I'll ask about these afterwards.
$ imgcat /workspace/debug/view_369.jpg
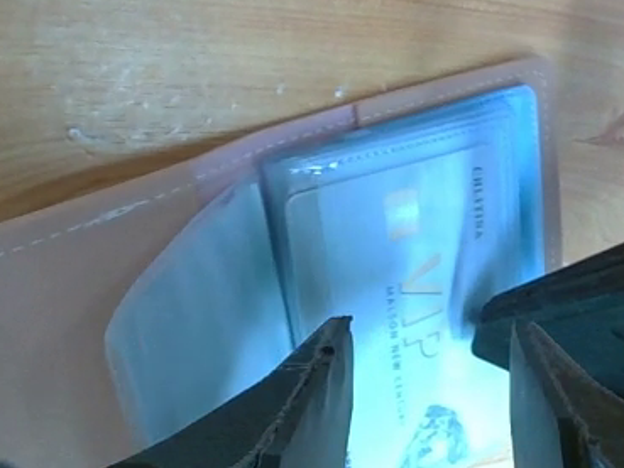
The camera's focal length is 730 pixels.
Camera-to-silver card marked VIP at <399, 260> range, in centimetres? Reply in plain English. Roughly 16.5 centimetres from the viewpoint.
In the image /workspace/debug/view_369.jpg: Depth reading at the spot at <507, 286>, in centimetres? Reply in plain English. About 18.4 centimetres from the camera.
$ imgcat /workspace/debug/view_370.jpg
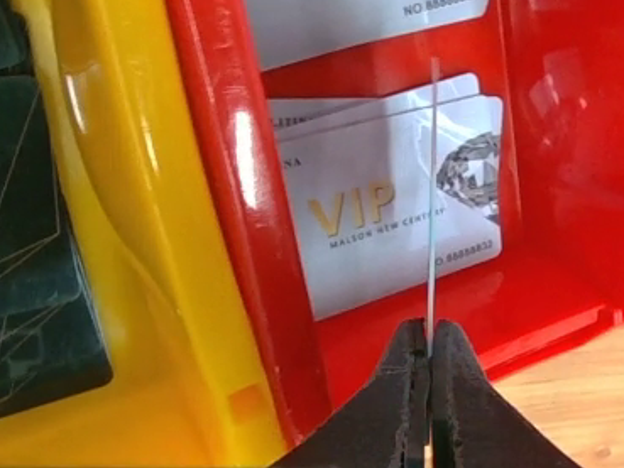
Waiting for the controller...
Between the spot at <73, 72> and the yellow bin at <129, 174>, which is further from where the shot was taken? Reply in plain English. The spot at <73, 72>, by depth.
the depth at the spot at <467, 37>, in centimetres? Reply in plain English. It's 21.2 centimetres away.
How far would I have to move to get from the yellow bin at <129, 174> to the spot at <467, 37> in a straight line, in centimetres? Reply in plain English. Somewhere around 12.7 centimetres.
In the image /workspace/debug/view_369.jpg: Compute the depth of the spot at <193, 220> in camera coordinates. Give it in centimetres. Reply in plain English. Looks like 14.9 centimetres.
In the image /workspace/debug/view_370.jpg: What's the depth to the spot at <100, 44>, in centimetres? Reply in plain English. Maybe 11.1 centimetres.
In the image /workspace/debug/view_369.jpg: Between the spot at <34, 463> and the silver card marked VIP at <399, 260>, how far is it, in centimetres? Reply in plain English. That's roughly 8.3 centimetres.
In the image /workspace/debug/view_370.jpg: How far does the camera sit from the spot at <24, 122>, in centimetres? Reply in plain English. It's roughly 17.2 centimetres from the lens.
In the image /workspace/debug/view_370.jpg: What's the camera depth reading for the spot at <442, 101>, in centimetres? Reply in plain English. It's 21.3 centimetres away.
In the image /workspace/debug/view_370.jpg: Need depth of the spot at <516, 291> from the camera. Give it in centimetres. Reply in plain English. I'd estimate 21.8 centimetres.
